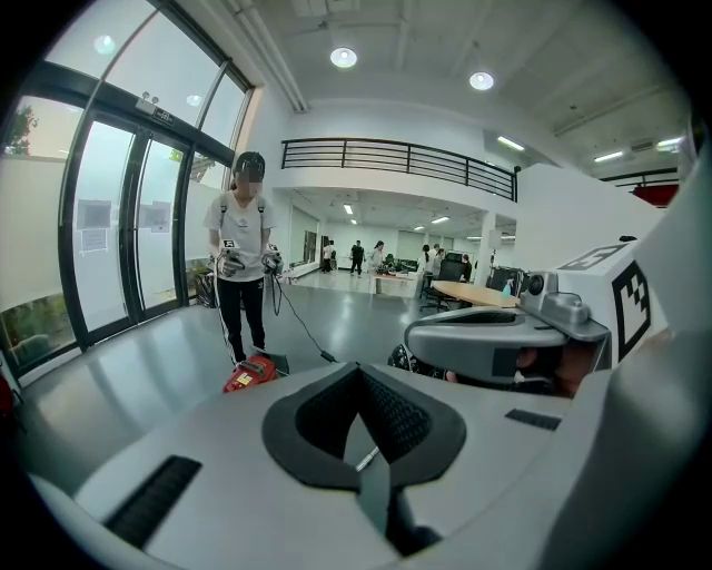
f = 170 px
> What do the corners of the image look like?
Dark and rounded off
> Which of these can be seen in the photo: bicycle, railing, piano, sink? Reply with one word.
Railing
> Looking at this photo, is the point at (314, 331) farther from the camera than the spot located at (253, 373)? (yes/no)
yes
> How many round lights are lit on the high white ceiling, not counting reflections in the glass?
There are two round ceiling lights.
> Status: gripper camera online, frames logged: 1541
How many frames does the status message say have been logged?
1541 frames
